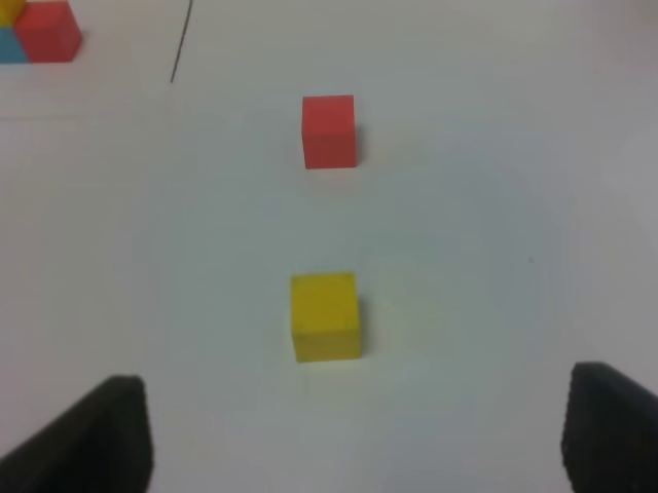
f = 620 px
I'm curious how wide the red cube near x=329, y=130 is. (Unit: m) Format: JSON

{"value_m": 0.039}

What's the range from the camera to the yellow cube near x=326, y=315? (Unit: m) Format: JSON

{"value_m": 0.373}

Report the depth value at the red cube near x=329, y=130. (Unit: m) Format: JSON

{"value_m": 0.466}

Distance, the red cube near x=329, y=130 to the yellow cube near x=326, y=315? (Unit: m) Format: JSON

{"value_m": 0.158}

Could you tell me how long the red cube near x=329, y=130 is in the real world? (Unit: m) Format: JSON

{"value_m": 0.055}

